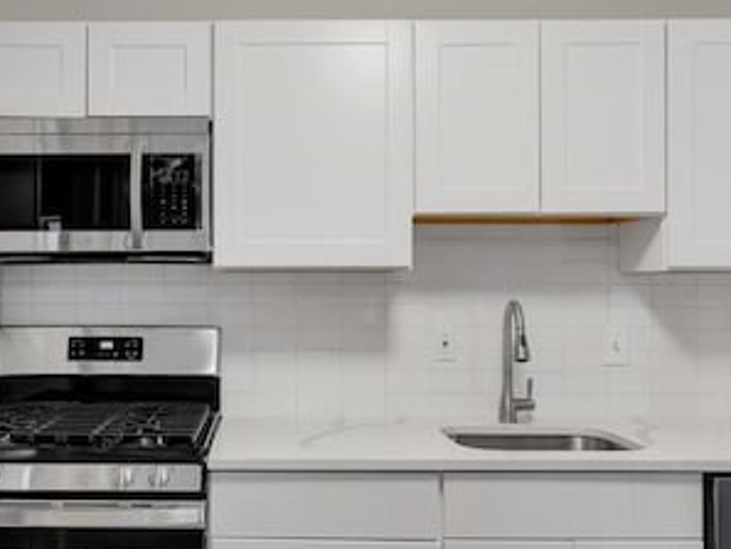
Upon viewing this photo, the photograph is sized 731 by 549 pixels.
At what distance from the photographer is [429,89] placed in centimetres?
280

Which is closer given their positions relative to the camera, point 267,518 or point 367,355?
point 267,518

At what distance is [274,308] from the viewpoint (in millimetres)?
3154

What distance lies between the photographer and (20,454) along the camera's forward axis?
2.30 meters

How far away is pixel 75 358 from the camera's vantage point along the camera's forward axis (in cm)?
304

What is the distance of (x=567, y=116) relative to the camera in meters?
2.83

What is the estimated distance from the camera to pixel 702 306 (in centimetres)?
324

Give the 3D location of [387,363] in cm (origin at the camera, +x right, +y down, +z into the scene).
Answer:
(7, 29, 318)

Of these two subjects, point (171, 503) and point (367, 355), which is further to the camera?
point (367, 355)

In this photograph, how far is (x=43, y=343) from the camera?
304 centimetres

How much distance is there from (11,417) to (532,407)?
1.58 m

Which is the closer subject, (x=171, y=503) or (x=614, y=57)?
(x=171, y=503)

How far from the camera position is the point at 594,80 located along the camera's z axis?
2834 mm

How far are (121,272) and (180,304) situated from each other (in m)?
0.22

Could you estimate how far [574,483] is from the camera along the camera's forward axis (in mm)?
2506

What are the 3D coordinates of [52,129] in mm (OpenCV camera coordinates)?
(-885, -411, 2698)

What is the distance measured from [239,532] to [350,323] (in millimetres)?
912

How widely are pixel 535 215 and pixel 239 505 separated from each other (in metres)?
1.20

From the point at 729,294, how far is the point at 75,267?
2.11 m

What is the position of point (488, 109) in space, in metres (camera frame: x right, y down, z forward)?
(0.35, -0.47, 2.82)

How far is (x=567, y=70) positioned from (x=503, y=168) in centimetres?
33
